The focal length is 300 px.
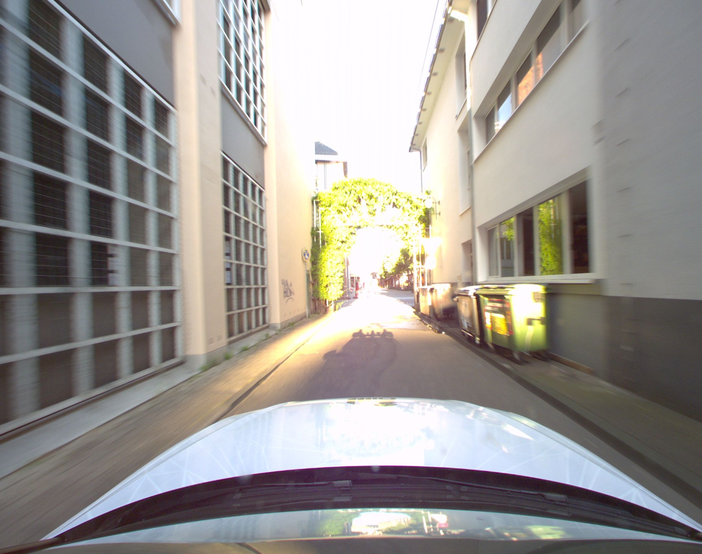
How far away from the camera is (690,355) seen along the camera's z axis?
8.82 ft

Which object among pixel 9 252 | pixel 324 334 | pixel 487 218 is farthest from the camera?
pixel 324 334

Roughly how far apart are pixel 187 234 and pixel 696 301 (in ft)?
22.2

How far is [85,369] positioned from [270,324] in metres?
6.25

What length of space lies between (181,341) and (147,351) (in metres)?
0.68

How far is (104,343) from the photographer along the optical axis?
3.92 meters

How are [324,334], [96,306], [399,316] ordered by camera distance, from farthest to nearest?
[399,316], [324,334], [96,306]

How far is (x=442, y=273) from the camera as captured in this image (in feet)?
43.7

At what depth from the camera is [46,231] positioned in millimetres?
3217

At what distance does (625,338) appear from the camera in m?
3.44

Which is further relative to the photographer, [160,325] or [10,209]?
[160,325]

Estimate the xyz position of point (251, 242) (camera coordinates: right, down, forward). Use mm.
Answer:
(-3150, -1097, 9837)

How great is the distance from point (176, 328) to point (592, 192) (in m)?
6.82

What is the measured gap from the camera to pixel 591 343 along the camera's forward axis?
161 inches

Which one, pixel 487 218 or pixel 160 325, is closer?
pixel 160 325

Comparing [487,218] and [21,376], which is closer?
[21,376]

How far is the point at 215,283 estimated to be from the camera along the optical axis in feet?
19.1

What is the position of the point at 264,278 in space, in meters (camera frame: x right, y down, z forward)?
(-2.74, 0.05, 9.79)

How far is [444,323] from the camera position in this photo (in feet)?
33.7

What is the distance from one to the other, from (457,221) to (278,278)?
656cm

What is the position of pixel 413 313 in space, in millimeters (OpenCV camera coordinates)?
(3191, 1798, 14849)

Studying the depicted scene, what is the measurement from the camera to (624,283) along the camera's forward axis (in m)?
3.42

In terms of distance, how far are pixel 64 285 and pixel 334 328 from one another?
7262mm
